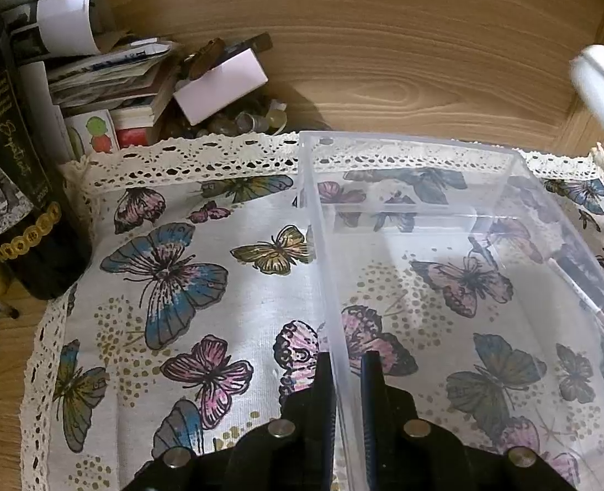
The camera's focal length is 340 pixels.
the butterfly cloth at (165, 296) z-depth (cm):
20.1
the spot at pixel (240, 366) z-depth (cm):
17.1
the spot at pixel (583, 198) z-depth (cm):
31.2
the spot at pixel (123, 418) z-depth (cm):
14.7
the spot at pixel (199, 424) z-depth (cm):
14.8
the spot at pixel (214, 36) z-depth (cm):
27.7
